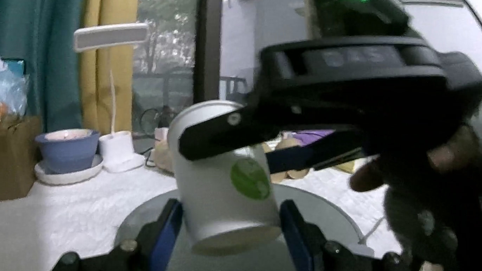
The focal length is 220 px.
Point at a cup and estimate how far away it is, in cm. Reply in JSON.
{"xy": [231, 214], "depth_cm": 9.9}
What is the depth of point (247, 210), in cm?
10.1
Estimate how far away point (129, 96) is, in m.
0.510
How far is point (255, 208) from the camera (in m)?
0.102
